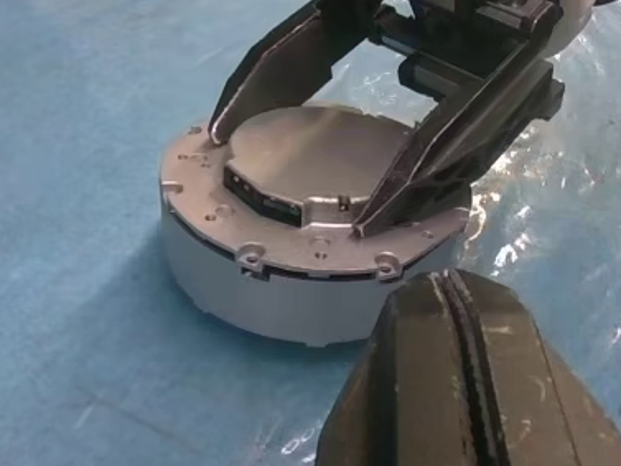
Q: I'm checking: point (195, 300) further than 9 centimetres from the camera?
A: yes
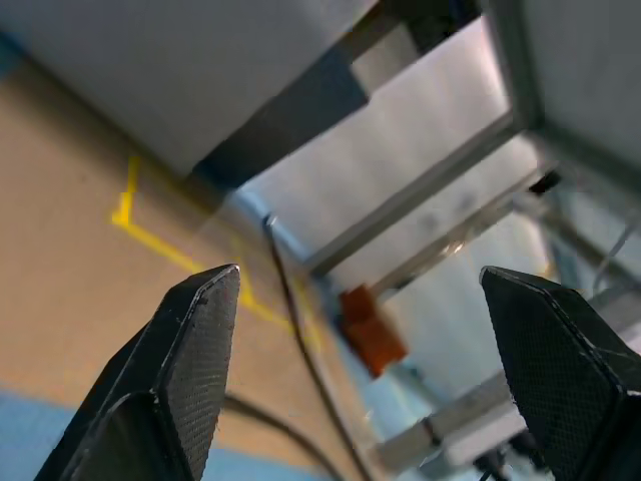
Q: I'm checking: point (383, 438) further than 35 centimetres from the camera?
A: yes
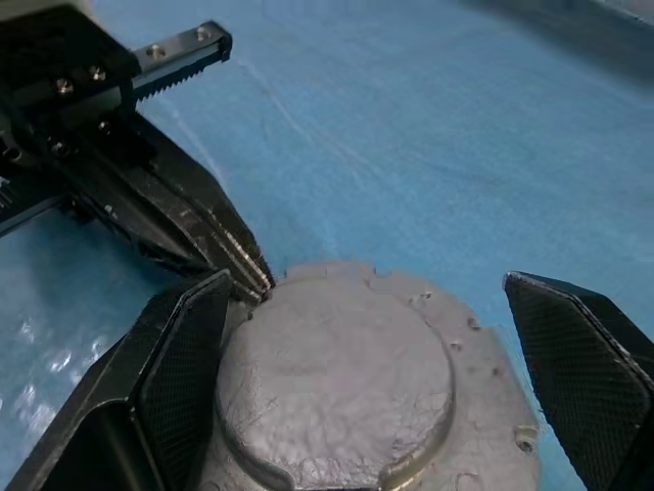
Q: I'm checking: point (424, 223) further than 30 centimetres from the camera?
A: no
